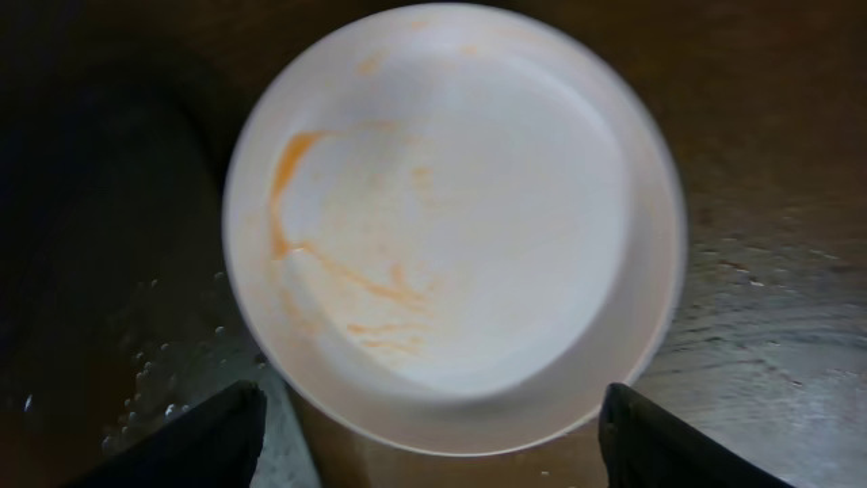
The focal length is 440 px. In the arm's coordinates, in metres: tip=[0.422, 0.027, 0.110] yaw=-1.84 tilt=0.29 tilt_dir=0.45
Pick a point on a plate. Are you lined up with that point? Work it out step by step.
Plate: at (453, 216)
Going straight down, the gripper lands at: (478, 266)
Error right in the picture ≈ -0.012 m
Error up in the picture ≈ 0.023 m
Picture right, in the arm's axes = (cos(yaw), sin(yaw)) = (cos(-1.84), sin(-1.84)) = (-0.266, -0.964)
Picture up, in the arm's axes = (-sin(yaw), cos(yaw)) = (0.964, -0.266)
Move = error right * picture right + error up * picture up = -0.012 * (-0.266, -0.964) + 0.023 * (0.964, -0.266) = (0.025, 0.005) m
Target = tip + move = (0.422, 0.027) + (0.025, 0.005) = (0.447, 0.032) m
Length of the move = sqrt(0.025^2 + 0.005^2) = 0.025 m
Lined up (within 0.02 m)? 0.025 >= 0.02, so no
